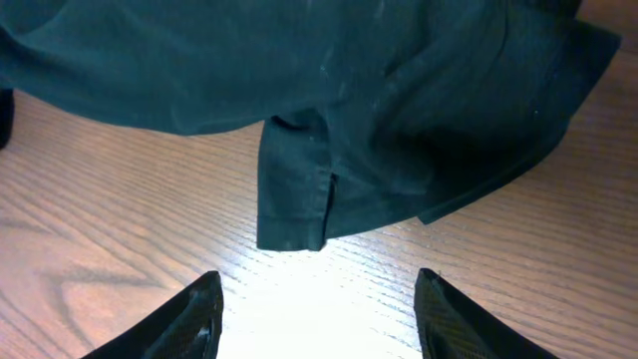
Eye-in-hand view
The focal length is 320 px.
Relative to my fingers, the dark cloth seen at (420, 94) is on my right.
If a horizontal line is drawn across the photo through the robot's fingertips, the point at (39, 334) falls below it.
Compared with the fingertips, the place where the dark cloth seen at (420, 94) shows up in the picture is higher.
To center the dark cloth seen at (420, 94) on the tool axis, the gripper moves 5 centimetres to the right and 4 centimetres up.
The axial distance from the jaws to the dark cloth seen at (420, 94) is 9 centimetres.
